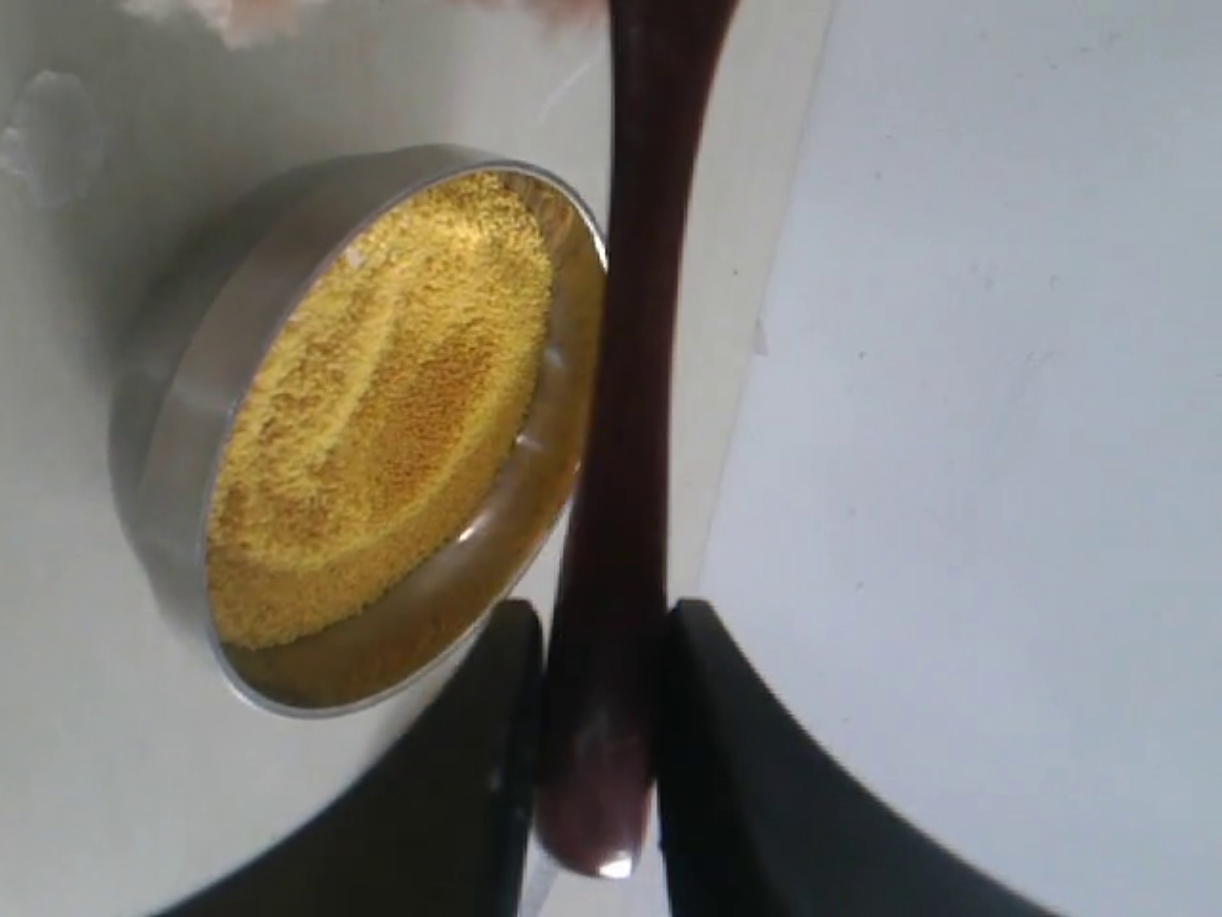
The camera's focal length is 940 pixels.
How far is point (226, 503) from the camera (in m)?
0.196
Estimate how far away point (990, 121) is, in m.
0.449
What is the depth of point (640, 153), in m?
0.109
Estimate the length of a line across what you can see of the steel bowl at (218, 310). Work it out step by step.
Actual size: about 12.7 cm
Edge pixels: (300, 715), (394, 151)
Size in the image = sqrt((394 - 300)^2 + (715 - 151)^2) = 572 px
